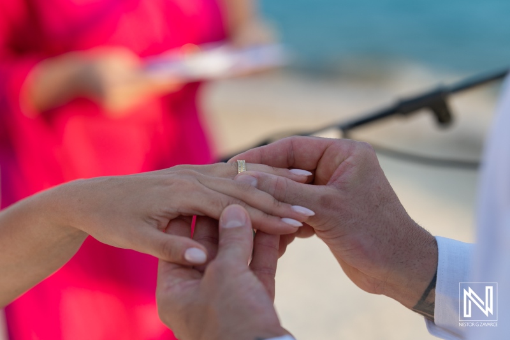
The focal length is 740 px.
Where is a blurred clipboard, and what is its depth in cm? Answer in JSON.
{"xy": [215, 62], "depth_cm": 122.0}
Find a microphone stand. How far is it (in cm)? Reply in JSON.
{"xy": [404, 107], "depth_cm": 109.1}
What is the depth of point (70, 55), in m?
1.171
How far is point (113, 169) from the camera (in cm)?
119.6
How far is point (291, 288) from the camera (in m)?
1.595
